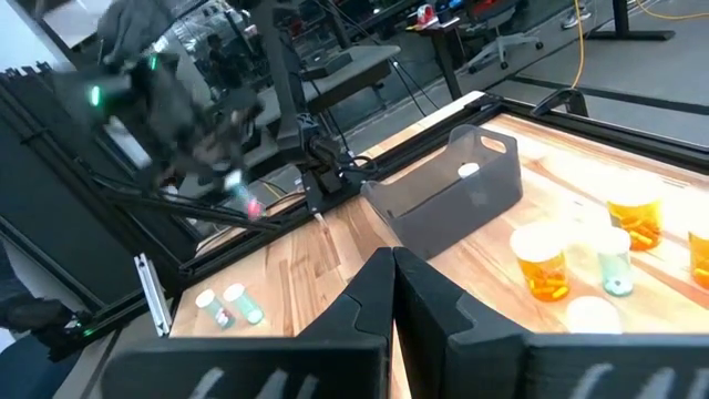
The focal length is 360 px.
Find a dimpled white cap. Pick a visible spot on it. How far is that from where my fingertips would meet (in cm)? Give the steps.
Where the fingertips would meet: pixel (397, 260), depth: about 10.9 cm
Dimpled white cap: pixel (537, 243), depth: about 32.2 cm
Ahead = object depth - fingertip depth = 32.2 - 10.9 = 21.3 cm
Right of the fingertips: about 14.7 cm
Down from the fingertips: about 2.1 cm
Straight-line distance = sqrt(ahead^2 + right^2 + down^2) = sqrt(21.3^2 + 14.7^2 + 2.1^2) = 26.0 cm
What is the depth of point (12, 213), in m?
2.218
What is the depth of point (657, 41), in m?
2.428
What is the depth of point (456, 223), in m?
0.446
